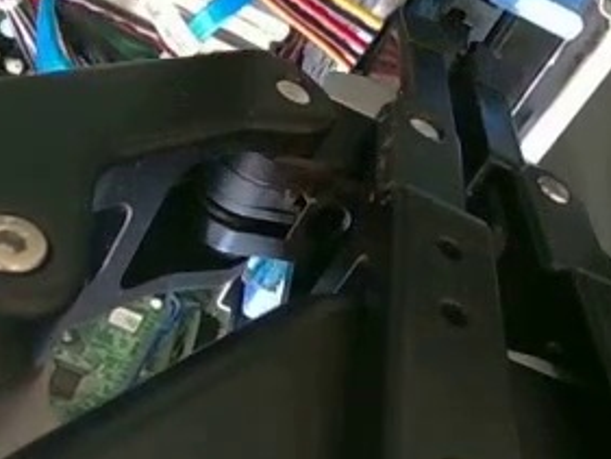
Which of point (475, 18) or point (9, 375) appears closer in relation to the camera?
point (9, 375)

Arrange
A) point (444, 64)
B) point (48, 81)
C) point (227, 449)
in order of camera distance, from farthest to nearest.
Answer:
point (444, 64) → point (48, 81) → point (227, 449)

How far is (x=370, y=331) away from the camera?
0.280ft

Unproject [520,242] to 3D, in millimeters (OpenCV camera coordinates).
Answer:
(30, 2, 119)

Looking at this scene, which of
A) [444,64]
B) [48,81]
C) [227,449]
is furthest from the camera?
[444,64]

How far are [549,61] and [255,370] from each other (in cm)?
10.2

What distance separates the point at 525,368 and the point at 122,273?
1.87 inches

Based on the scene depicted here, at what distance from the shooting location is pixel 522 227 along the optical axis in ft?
0.393

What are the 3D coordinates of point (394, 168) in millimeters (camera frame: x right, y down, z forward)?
(11, -8, 108)

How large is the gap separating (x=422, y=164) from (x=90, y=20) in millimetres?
187

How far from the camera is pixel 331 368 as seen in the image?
84 millimetres

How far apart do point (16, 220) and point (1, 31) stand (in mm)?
261

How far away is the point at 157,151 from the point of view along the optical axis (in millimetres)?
96

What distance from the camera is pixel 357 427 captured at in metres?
0.076

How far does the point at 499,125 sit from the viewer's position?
0.138 m

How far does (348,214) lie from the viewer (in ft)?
0.375

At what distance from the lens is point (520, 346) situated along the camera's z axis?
0.372 ft

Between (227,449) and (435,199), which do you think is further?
(435,199)

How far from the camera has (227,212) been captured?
11.3 centimetres

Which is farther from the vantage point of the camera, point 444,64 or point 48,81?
point 444,64

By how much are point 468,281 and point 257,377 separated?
25mm

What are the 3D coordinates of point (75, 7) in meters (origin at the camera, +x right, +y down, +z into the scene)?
(-0.073, -0.070, 0.272)
